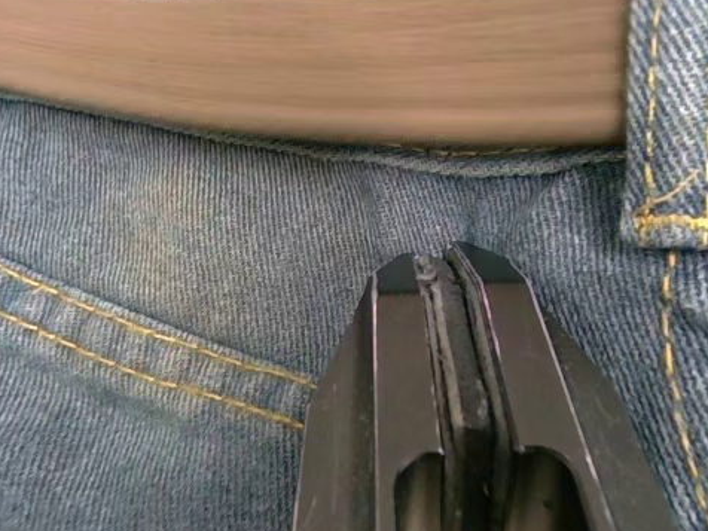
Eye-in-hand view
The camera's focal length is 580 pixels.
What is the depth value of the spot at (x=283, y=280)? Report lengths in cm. 10.2 cm
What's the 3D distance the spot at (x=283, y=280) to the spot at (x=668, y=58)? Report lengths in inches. 2.7 in
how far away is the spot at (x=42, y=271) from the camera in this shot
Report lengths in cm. 11.2 cm
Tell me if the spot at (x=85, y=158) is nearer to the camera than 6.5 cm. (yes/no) no
